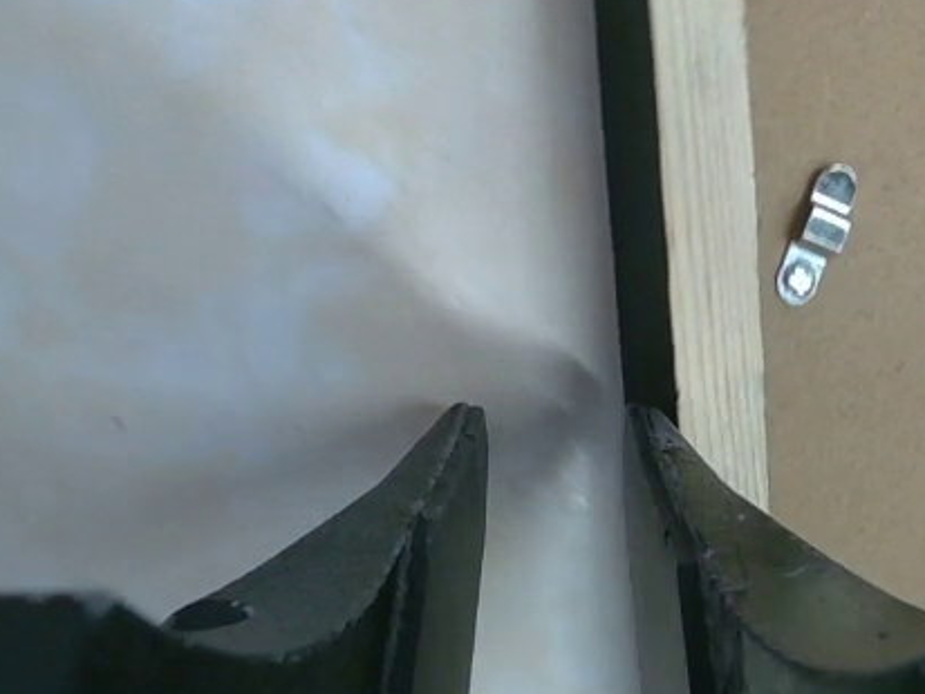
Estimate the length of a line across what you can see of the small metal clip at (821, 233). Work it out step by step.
True span ≈ 2.5 cm
Opposite edges: (793, 302), (850, 166)
Span in the image = √((850 − 793)² + (302 − 166)²) = 147 px
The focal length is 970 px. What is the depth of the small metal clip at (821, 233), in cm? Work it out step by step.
Depth = focal length × true span / span in the image = 970 × 2.5 / 147 = 16.5 cm
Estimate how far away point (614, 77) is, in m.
0.151
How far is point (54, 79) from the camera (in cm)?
12.7
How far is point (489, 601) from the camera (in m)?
0.159
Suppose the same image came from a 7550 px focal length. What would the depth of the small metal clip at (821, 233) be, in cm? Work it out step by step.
Depth = focal length × true span / span in the image = 7550 × 2.5 / 147 = 128.4 cm
